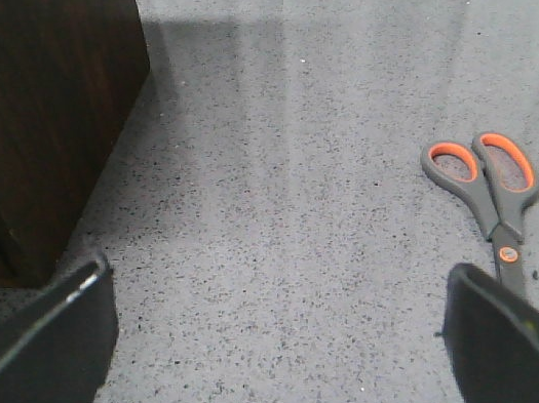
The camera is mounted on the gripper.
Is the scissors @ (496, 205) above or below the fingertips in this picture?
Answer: Above.
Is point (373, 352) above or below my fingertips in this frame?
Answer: Below.
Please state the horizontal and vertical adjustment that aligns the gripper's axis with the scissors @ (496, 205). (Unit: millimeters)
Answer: Right by 144 millimeters, then down by 78 millimeters.
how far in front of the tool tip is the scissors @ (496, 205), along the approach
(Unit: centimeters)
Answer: ~20.8 centimeters.
